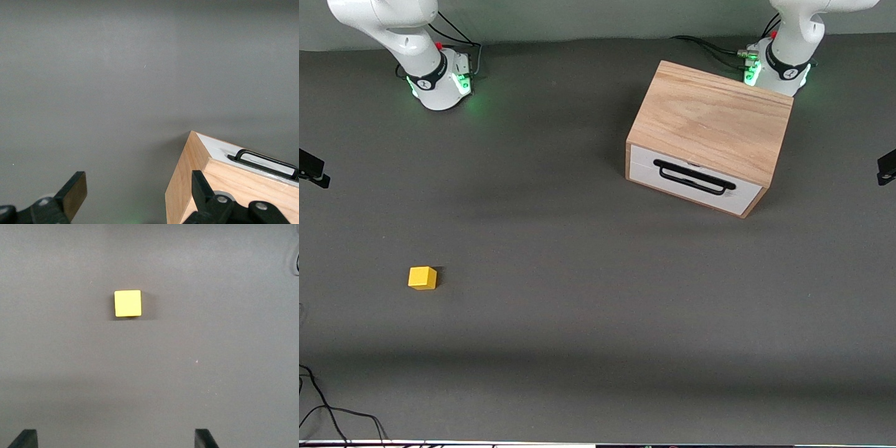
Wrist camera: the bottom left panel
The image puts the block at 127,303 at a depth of 51.6 cm.
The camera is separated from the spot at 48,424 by 60.4 cm.
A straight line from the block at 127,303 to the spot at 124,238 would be 14.2 cm long.
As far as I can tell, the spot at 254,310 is 58.1 cm from the camera.
